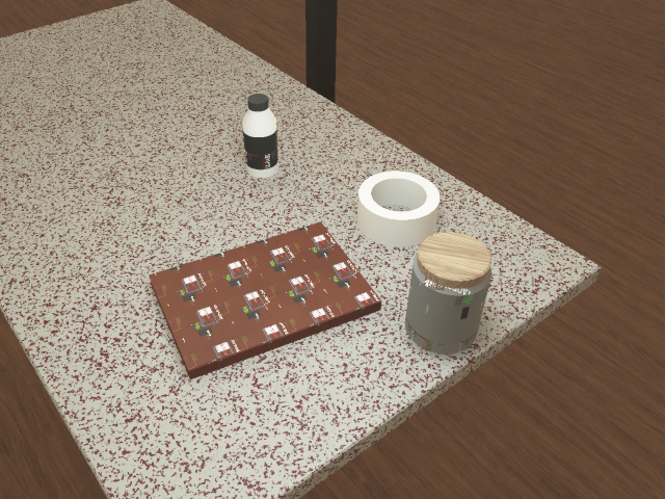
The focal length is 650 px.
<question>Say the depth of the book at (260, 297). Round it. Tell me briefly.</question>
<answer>Looks like 79cm.</answer>
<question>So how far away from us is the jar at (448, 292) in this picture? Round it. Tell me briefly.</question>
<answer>Estimated at 68cm.</answer>
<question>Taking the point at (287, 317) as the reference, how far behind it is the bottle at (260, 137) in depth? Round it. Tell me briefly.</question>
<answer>Close to 19cm.</answer>
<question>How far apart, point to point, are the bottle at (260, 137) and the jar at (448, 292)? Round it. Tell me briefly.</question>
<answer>Best guess: 41cm.</answer>
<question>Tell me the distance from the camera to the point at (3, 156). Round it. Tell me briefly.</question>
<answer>Looks like 103cm.</answer>
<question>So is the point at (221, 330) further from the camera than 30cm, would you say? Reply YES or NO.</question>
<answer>YES</answer>
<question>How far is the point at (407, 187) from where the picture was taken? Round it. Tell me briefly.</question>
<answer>Somewhere near 93cm.</answer>
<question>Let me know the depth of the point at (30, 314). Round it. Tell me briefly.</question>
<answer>About 78cm.</answer>
